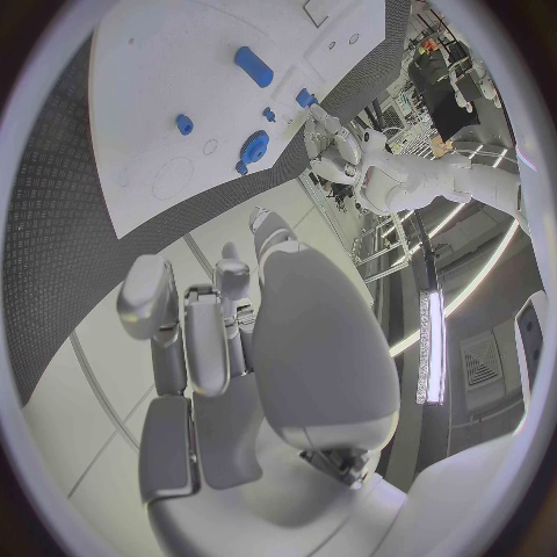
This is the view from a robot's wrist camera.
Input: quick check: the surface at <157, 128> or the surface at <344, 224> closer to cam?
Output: The surface at <157, 128>
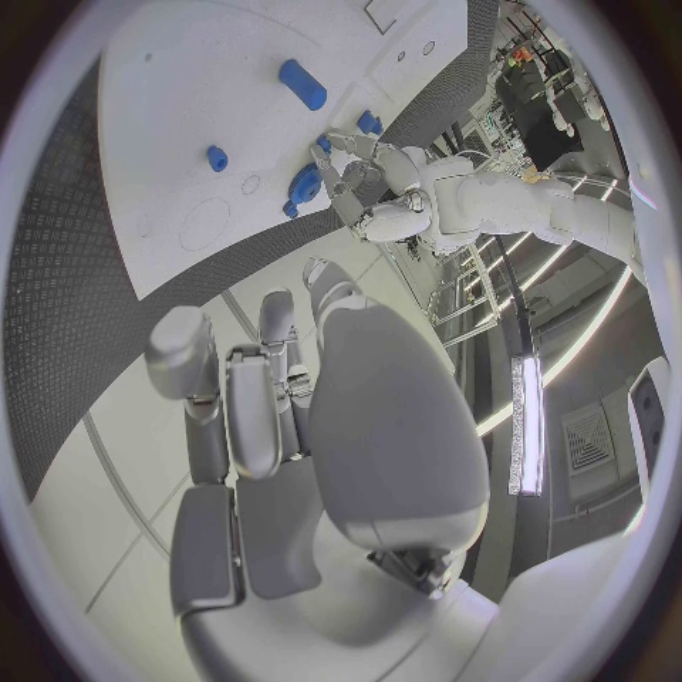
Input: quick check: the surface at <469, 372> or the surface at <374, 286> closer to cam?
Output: The surface at <374, 286>
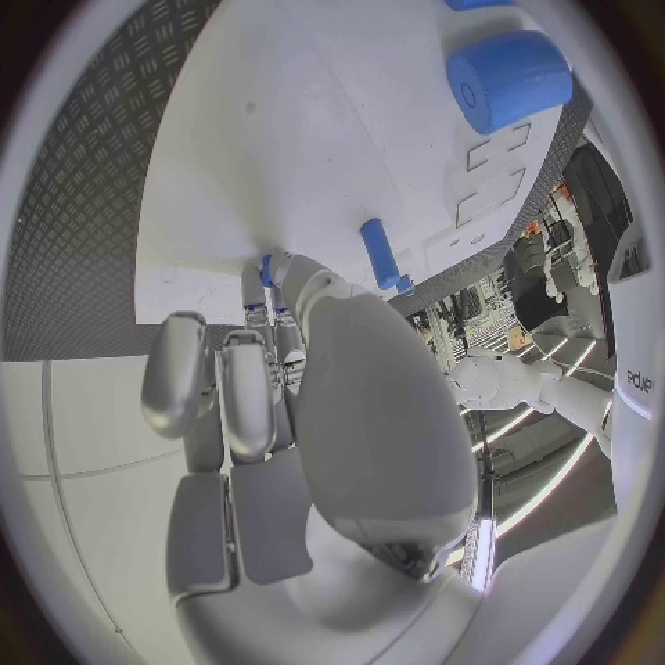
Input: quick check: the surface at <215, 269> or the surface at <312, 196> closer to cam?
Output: The surface at <312, 196>
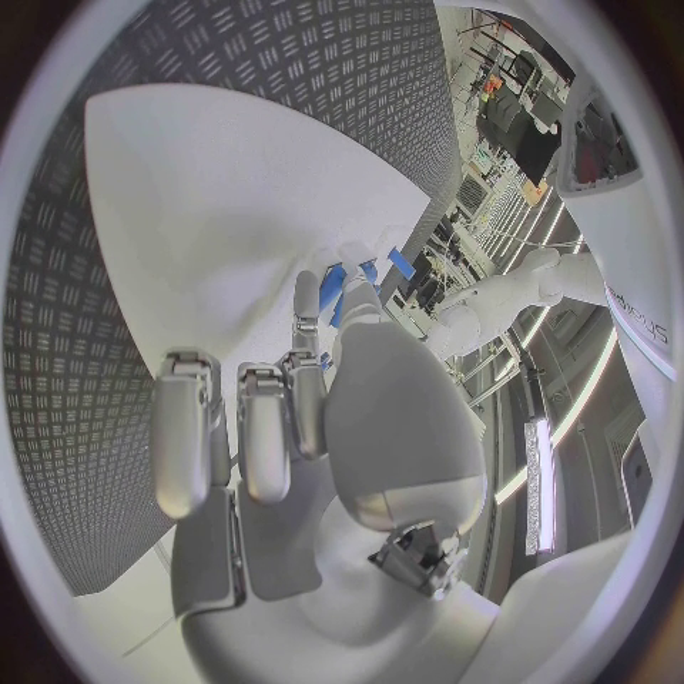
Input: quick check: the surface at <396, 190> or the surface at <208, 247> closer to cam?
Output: The surface at <208, 247>
